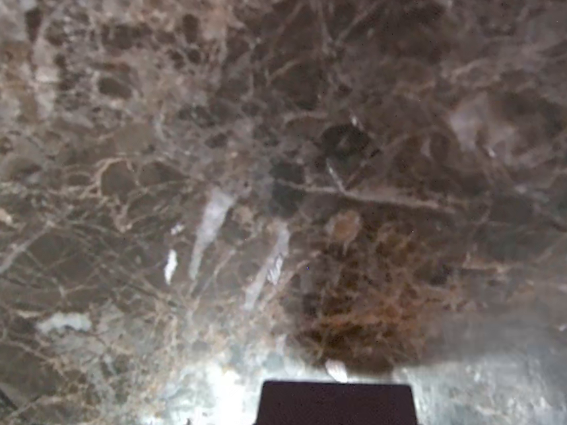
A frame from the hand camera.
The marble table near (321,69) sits 0.099 m from the camera.
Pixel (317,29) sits 0.097 m from the camera.
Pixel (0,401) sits 0.140 m from the camera.
